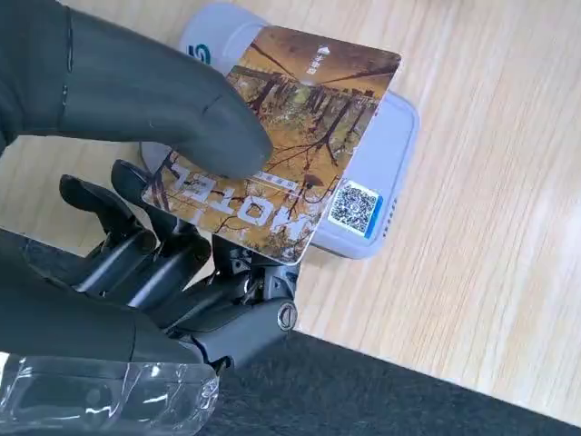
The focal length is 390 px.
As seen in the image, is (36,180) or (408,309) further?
(408,309)

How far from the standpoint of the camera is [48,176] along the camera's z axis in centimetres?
16.9

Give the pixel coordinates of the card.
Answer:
(283,154)

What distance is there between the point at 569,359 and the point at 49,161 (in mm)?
354

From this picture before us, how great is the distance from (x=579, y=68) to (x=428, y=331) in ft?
0.71

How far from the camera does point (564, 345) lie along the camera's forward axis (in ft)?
0.95

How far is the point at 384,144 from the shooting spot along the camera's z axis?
200mm

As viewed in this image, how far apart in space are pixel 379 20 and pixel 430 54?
0.131 feet

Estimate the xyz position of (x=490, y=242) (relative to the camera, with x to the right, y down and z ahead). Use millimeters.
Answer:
(130, 16, 266)

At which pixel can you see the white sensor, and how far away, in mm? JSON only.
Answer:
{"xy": [382, 164], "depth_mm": 199}

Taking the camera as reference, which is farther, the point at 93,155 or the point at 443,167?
the point at 443,167

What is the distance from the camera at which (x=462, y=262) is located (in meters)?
0.26

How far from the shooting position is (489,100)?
26.4cm

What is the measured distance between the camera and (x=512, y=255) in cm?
27.3

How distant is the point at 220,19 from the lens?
176mm

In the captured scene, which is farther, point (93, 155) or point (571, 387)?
point (571, 387)

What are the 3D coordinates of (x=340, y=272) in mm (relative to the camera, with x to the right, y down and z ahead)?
(28, 30, 224)

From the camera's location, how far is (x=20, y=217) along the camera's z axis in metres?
0.17

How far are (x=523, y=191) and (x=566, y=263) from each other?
0.07 meters
